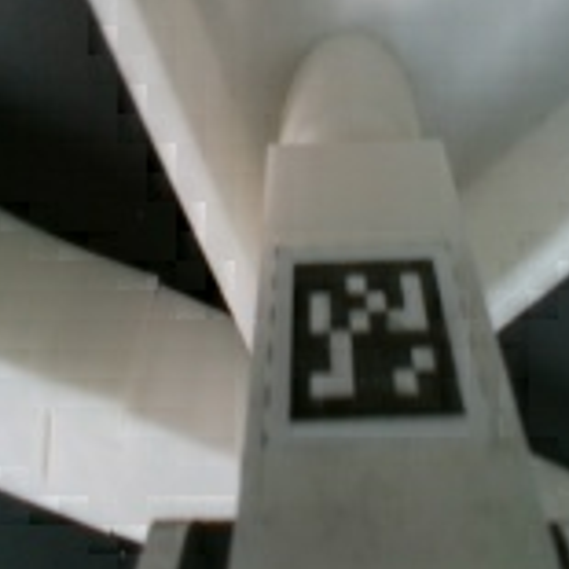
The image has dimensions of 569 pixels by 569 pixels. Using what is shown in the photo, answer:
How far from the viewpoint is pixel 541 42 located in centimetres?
12.7

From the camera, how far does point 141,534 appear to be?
14.0cm

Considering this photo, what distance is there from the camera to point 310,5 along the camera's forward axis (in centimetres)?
12.5

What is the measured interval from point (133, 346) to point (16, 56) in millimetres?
46

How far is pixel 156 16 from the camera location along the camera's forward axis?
0.110 meters

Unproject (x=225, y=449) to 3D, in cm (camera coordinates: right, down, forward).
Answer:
(-1.3, 2.1, 13.5)

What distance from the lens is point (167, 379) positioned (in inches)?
5.50

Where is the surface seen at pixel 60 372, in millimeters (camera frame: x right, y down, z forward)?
(-49, 11, 132)

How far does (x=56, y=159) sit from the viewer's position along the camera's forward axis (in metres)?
0.147

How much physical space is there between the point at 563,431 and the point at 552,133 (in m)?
0.056

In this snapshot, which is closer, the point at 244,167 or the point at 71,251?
the point at 244,167

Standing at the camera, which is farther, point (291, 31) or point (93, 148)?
point (93, 148)

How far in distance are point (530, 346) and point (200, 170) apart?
0.095 meters

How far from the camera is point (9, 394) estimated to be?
131mm

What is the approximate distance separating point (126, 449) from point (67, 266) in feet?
0.108

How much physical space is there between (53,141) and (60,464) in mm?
44

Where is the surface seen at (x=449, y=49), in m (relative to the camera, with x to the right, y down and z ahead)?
(0.038, -0.030, 0.129)

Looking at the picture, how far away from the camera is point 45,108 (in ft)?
0.467

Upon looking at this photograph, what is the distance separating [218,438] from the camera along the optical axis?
0.135 meters
